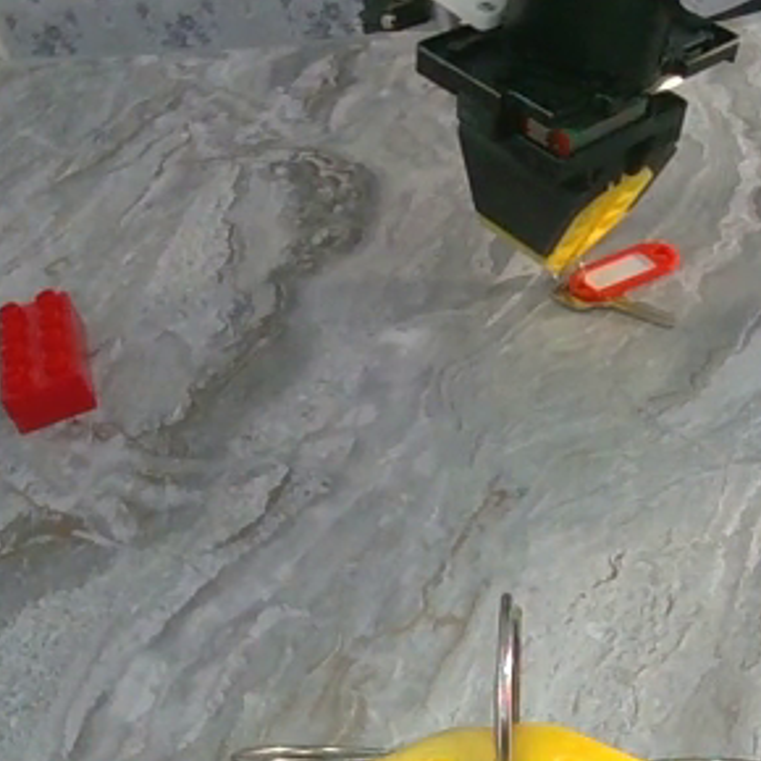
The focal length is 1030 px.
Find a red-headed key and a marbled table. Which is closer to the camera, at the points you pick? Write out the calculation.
Red-headed key: at (623, 271), depth ~ 41.4 cm
Marbled table: at (287, 457), depth ~ 37.6 cm
Depths: 37.6 < 41.4
Answer: marbled table
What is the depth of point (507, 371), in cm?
39.2
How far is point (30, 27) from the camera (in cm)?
78.9
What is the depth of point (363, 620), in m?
0.318
